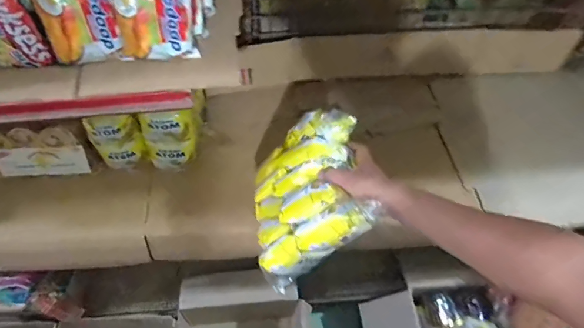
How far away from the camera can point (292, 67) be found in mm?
988

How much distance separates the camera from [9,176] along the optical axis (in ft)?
2.631

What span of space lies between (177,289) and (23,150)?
1.881ft

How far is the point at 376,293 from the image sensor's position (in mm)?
1173

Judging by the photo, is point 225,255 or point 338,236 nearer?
point 338,236

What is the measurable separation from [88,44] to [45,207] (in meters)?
0.530

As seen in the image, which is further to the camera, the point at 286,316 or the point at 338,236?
the point at 286,316

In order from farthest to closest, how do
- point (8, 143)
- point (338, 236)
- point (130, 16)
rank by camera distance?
point (8, 143) > point (338, 236) > point (130, 16)

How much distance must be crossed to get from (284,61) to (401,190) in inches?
21.21

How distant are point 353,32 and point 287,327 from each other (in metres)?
0.928

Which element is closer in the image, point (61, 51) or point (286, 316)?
point (61, 51)

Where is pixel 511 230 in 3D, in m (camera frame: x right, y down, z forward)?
(0.249, 0.077, 0.483)

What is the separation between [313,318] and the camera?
4.328 ft

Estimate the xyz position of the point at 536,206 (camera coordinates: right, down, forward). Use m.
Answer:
(0.558, 0.101, 0.981)

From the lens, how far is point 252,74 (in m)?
0.976

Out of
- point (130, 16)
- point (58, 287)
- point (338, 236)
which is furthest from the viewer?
point (58, 287)

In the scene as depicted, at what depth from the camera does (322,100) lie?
991 mm

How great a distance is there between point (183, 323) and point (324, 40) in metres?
0.874

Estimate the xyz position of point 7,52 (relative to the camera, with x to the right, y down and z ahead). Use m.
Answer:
(-0.374, -0.148, 0.481)

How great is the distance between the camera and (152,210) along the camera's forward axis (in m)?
0.830

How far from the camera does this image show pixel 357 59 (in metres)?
1.008

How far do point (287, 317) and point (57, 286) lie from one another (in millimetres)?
714

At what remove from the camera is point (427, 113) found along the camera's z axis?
1.056 metres
